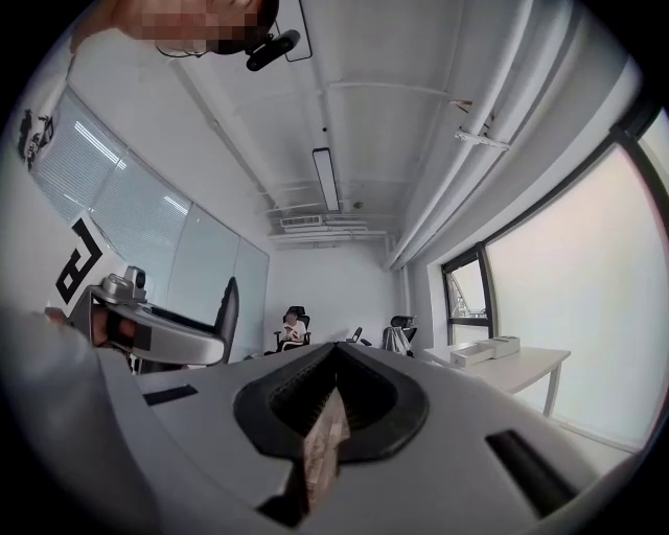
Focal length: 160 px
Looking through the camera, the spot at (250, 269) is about 286.7 centimetres away.
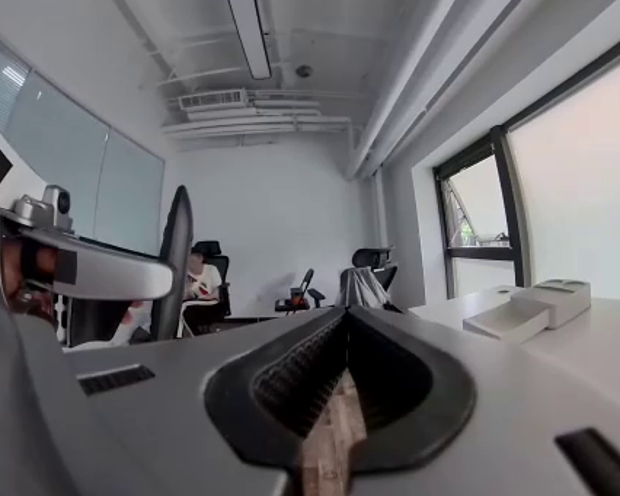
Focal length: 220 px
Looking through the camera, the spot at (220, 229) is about 308.2 centimetres away.
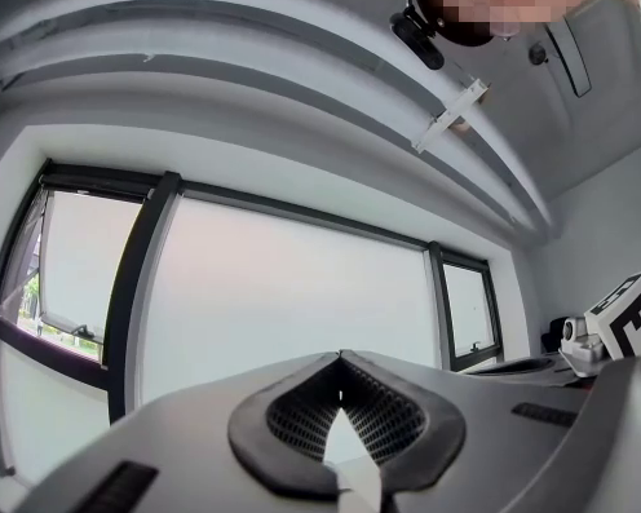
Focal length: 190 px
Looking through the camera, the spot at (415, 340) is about 104.8 centimetres away.
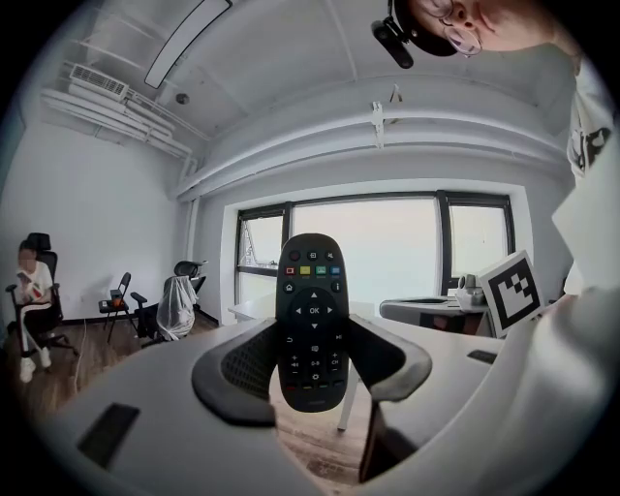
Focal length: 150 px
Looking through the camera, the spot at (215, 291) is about 182.1 centimetres away.
